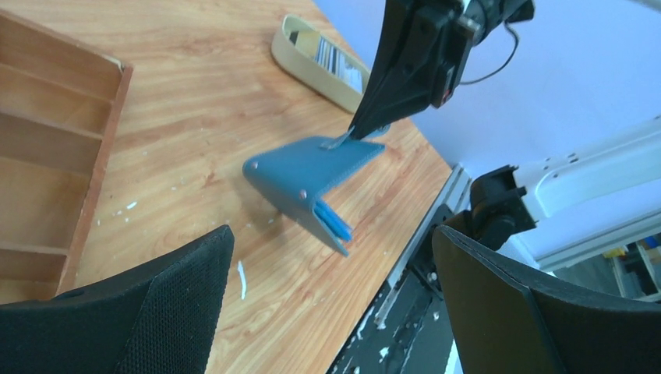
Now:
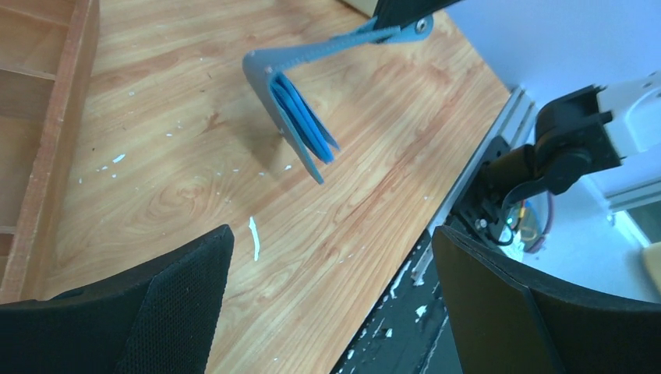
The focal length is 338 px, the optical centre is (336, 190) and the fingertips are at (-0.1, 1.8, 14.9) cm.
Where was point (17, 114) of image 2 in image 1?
[56, 164]
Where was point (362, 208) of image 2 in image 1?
[331, 259]
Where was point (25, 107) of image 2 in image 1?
[66, 159]
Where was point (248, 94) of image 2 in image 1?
[238, 159]
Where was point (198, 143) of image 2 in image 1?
[197, 197]
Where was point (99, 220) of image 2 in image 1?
[112, 256]
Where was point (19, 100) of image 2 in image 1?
[63, 154]
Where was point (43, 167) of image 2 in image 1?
[91, 205]
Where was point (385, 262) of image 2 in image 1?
[352, 307]
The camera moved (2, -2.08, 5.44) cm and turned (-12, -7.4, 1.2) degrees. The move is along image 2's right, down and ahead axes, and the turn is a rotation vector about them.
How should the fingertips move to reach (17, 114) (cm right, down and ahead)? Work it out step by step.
Match in image 1: (56, 164)
Lens distortion: small
Without the rotation = (56, 164) rotated by (12, 7.4, -1.2) degrees = (114, 102)
Disparity in x = 114 - 17 = 97 px
Pixels from centre = 114 - 336 = -222 px
Depth = (focal length * move right - pixels from centre * move ahead) / disparity = (338 * 2 - (-222) * 5.44) / 97 = (676 - (-1207.68)) / 97 = 1883.68 / 97 = 19.4 cm
Right of the camera ≈ -18.6 cm
Down from the camera ≈ -4.5 cm
Offset = (right, down, depth) - fingertips = (-18.6, -4.5, 19.4) - (-0.1, 1.8, 14.9) = (-18.5, -6.3, 4.5) cm
Between the fingers? no
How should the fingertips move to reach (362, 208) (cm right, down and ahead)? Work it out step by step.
Match in image 1: (331, 259)
Lens distortion: small
Without the rotation = (331, 259) rotated by (12, 7.4, -1.2) degrees = (375, 187)
Disparity in y = 187 - 208 = -21 px
Pixels from centre = 187 - 190 = -3 px
Depth = (focal length * move down - pixels from centre * move ahead) / disparity = (338 * (-2.08) - (-3) * 5.44) / (-21) = (-703.04 - (-16.32)) / (-21) = -686.72 / (-21) = 32.7 cm
Right of the camera = (x - centre x) * depth / focal length = (362 - 336) * 32.7 / 338 = 2.5 cm
Down from the camera = (y - centre y) * depth / focal length = (208 - 190) * 32.7 / 338 = 1.7 cm
Offset = (right, down, depth) - fingertips = (2.5, 1.7, 32.7) - (-0.1, 1.8, 14.9) = (2.6, -0.1, 17.8) cm
Between the fingers? no
